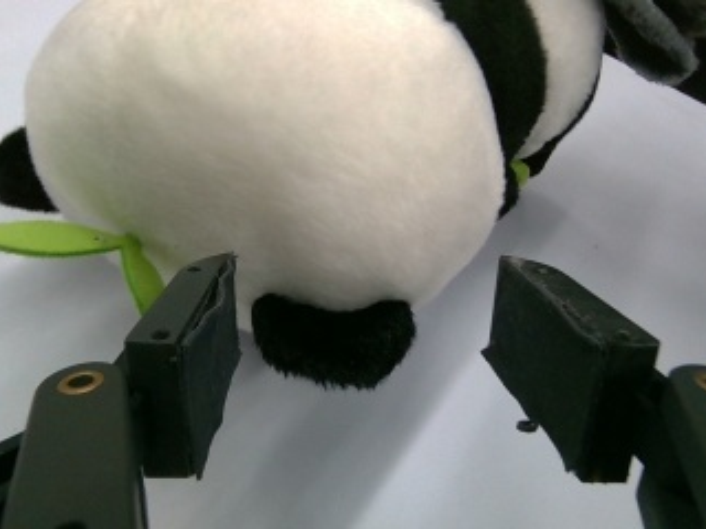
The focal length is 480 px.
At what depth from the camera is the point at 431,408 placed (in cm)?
17.9

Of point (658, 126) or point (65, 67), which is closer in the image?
point (65, 67)

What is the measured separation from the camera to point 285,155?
0.366 feet

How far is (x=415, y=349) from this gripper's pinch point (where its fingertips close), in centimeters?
8.7

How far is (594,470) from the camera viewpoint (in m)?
0.075

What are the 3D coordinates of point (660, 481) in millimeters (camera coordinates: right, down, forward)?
(41, 29, 66)

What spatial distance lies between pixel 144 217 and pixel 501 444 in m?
0.145

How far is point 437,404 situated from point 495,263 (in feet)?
0.283

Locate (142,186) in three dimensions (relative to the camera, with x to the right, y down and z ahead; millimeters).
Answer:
(-55, -20, 121)

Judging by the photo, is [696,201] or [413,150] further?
[696,201]

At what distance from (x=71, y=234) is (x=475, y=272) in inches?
6.72

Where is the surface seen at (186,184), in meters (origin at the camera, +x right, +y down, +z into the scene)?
(-0.042, -0.020, 0.118)

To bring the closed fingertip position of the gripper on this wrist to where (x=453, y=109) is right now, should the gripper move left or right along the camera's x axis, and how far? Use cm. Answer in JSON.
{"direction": "right", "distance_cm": 2.2}

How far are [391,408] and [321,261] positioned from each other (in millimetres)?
78

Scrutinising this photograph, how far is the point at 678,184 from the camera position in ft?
1.095

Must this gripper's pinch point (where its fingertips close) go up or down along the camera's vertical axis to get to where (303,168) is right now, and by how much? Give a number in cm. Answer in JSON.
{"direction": "up", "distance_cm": 3.0}

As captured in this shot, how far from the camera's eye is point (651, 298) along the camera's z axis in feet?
0.825

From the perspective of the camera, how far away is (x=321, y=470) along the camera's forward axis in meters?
0.154

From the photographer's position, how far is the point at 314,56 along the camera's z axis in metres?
0.109

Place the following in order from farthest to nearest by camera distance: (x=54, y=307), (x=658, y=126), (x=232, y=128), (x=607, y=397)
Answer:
(x=658, y=126)
(x=54, y=307)
(x=232, y=128)
(x=607, y=397)

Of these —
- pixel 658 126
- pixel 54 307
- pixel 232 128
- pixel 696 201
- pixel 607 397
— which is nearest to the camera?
pixel 607 397

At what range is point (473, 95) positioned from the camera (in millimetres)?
124

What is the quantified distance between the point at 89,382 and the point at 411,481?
12.6 centimetres

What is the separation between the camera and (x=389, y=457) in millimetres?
163

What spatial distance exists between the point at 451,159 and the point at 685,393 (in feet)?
0.247

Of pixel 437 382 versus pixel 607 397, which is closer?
pixel 607 397

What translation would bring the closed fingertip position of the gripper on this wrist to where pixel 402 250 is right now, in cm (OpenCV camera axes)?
(1.0, -1.1, 1.0)
